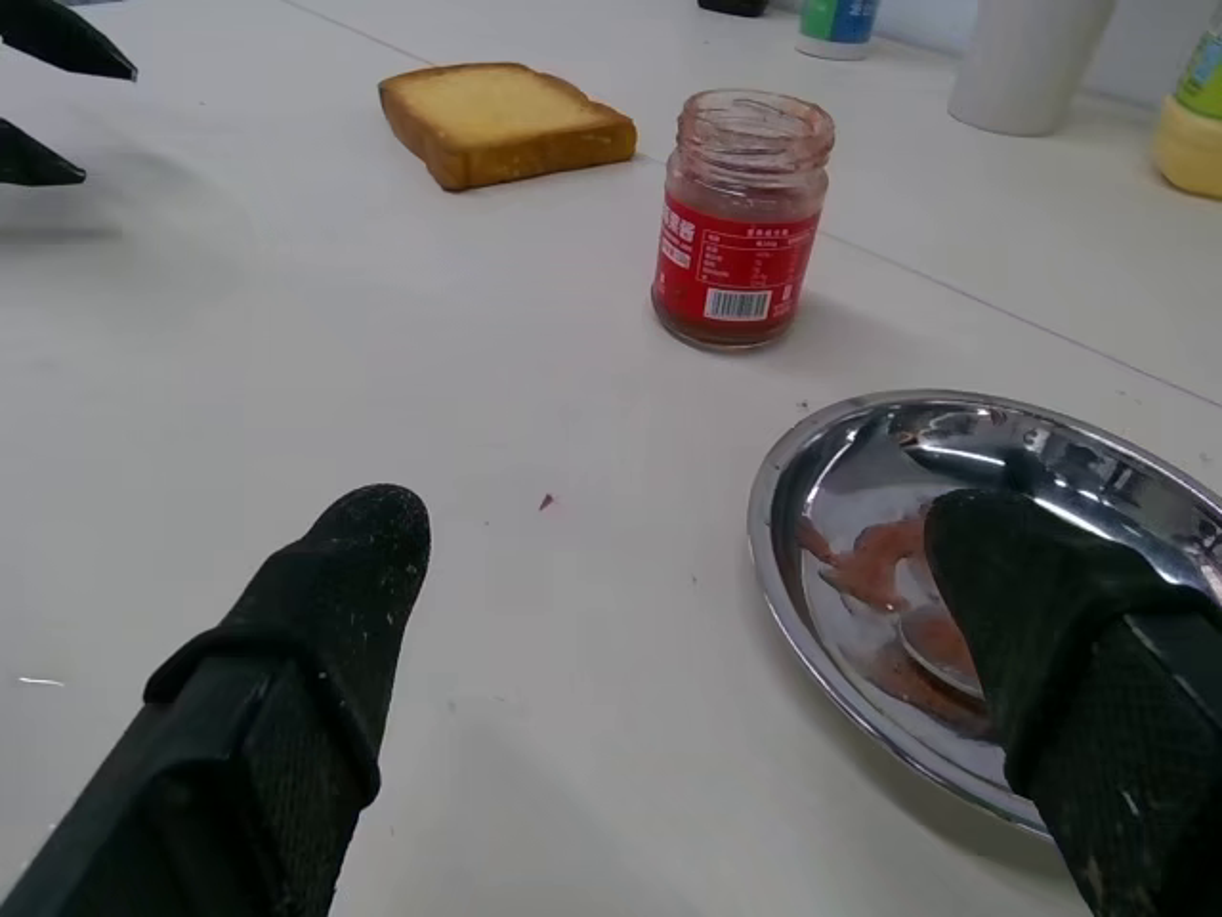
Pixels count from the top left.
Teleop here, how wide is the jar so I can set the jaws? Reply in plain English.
Just about 2.3 inches.
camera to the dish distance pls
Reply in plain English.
About 7.5 inches.
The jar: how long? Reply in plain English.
My estimate is 3.6 inches.
